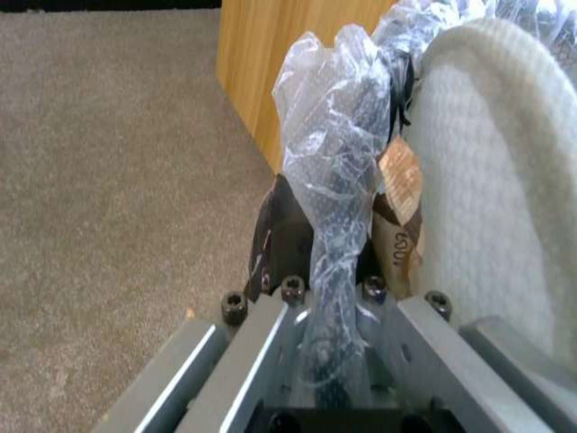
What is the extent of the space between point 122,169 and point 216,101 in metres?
0.247

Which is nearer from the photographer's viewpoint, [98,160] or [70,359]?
[70,359]

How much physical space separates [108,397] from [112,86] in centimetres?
47.2

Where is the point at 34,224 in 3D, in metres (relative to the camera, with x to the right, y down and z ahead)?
(-0.368, 0.006, 0.424)

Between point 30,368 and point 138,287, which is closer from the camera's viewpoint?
point 30,368

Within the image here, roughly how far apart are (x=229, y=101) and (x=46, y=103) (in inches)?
13.73

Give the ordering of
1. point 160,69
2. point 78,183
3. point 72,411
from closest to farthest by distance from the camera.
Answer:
point 72,411 → point 78,183 → point 160,69

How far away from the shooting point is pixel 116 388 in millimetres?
357

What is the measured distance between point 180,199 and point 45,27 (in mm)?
461

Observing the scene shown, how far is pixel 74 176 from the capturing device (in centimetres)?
48.0

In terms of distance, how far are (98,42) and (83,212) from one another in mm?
380

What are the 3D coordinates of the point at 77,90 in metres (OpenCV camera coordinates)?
(-0.413, -0.189, 0.573)

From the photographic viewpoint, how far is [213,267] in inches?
18.63

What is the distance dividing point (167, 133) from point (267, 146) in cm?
20.0

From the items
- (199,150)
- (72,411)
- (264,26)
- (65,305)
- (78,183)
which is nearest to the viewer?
(72,411)

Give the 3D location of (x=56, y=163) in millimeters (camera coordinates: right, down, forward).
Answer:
(-382, -69, 483)

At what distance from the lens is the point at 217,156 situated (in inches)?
23.40

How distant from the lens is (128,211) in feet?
1.568

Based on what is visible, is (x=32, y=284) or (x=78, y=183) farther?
(x=78, y=183)

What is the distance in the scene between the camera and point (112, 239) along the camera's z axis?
0.446 meters

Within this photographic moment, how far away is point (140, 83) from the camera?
63.7cm

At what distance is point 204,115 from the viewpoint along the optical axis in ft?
2.106

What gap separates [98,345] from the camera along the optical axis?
373 mm
